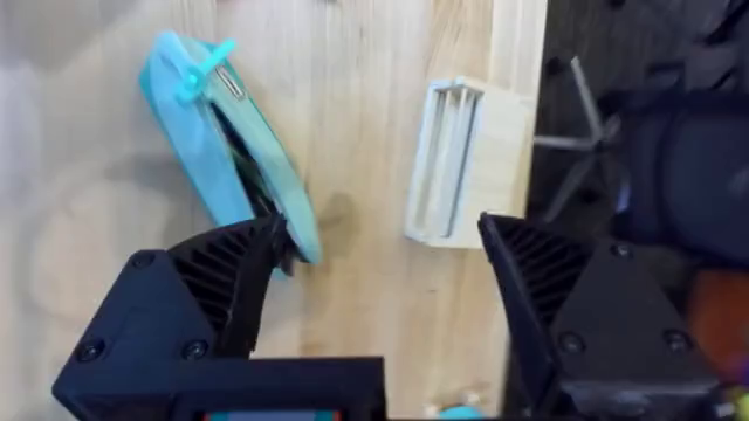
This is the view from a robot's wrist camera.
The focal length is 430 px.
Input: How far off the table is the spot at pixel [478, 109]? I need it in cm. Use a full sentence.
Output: Measured up from the table, the spot at pixel [478, 109] is at 6.1cm.
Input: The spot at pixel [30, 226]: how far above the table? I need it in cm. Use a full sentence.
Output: Measured up from the table, the spot at pixel [30, 226] is at 0.0cm.
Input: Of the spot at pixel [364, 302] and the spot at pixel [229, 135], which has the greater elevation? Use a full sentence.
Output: Of the spot at pixel [364, 302] and the spot at pixel [229, 135], the spot at pixel [229, 135] is higher.
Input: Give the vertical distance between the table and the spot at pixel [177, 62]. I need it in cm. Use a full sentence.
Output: Relative to the table, the height of the spot at pixel [177, 62] is 7.3cm.
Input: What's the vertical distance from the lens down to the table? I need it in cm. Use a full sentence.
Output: The camera is 44.9cm above the table.
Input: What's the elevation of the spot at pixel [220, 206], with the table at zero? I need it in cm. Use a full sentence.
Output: Measured up from the table, the spot at pixel [220, 206] is at 5.6cm.
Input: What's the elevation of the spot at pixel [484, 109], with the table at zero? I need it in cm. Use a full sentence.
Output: The spot at pixel [484, 109] is 6.6cm above the table.
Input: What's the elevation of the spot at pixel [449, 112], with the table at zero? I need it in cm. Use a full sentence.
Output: Measured up from the table, the spot at pixel [449, 112] is at 3.4cm.
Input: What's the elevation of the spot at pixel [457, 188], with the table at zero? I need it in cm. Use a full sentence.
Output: Relative to the table, the height of the spot at pixel [457, 188] is 5.0cm.
